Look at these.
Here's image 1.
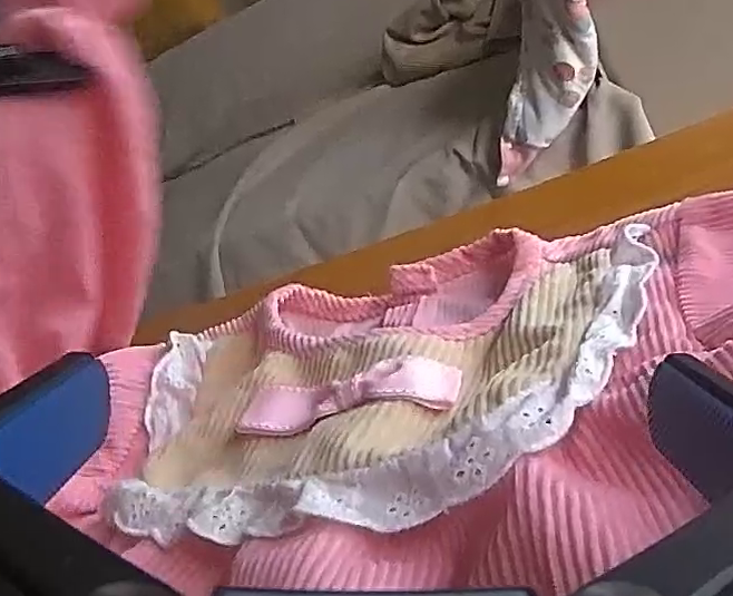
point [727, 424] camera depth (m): 0.098
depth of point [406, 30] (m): 1.402
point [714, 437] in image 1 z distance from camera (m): 0.101
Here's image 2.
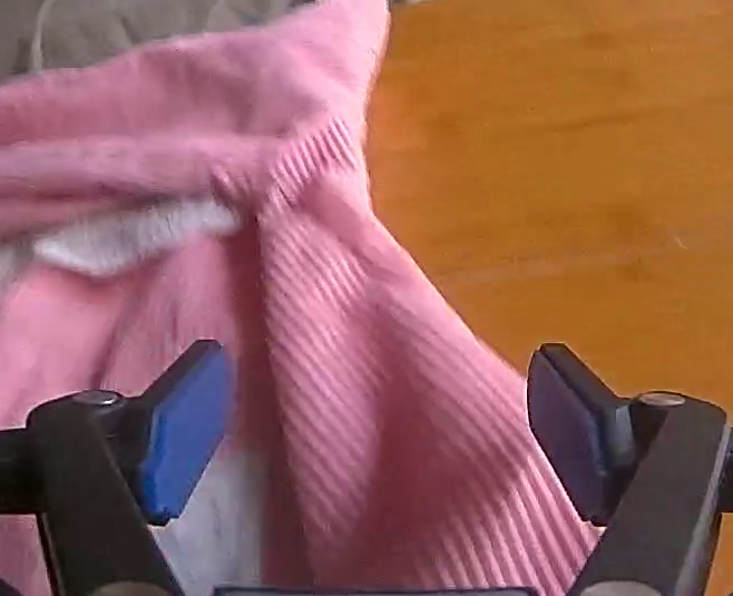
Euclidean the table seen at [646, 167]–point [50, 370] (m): 0.214
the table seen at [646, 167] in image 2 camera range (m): 0.281
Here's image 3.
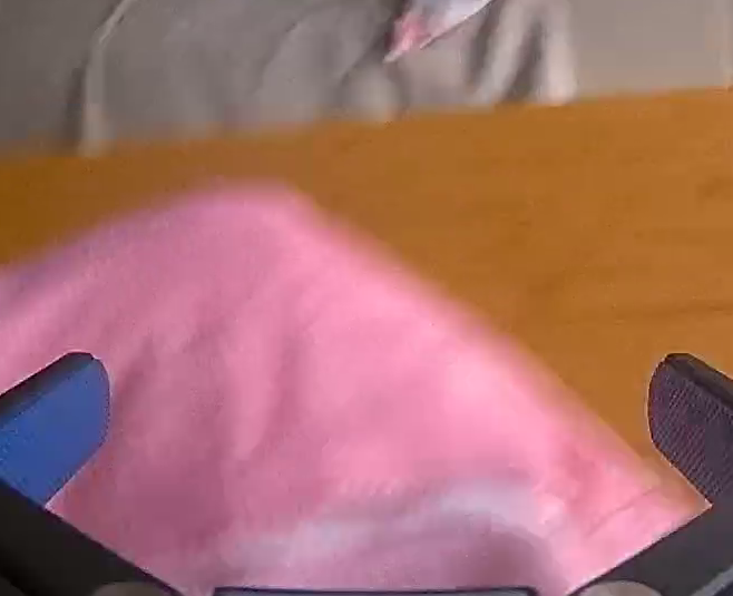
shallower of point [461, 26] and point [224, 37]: point [461, 26]
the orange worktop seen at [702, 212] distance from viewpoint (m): 0.313
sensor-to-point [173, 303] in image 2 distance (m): 0.258
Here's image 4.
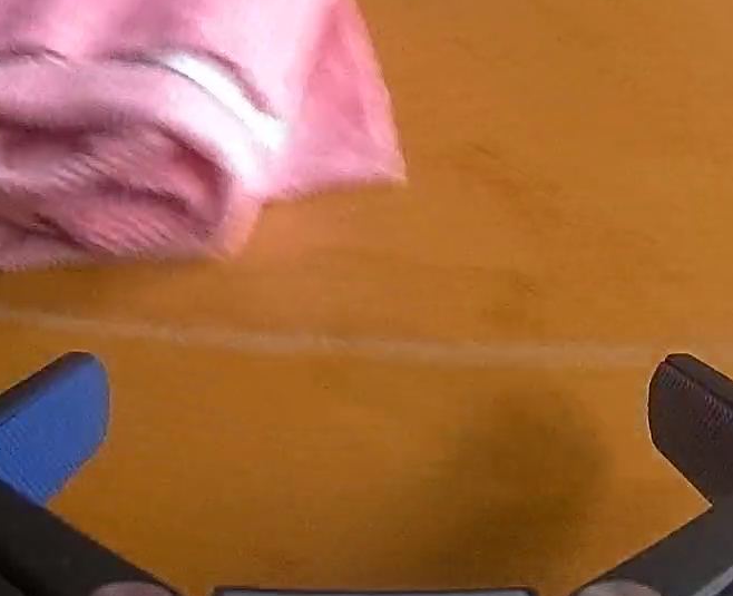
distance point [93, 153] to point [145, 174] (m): 0.016
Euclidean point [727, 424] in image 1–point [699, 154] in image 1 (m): 0.337
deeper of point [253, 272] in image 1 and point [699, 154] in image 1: point [253, 272] in image 1
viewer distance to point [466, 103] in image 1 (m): 1.105
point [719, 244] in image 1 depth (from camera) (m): 0.268
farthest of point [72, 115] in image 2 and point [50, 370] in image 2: point [72, 115] in image 2
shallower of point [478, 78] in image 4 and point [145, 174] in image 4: point [145, 174] in image 4
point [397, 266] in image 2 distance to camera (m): 0.234
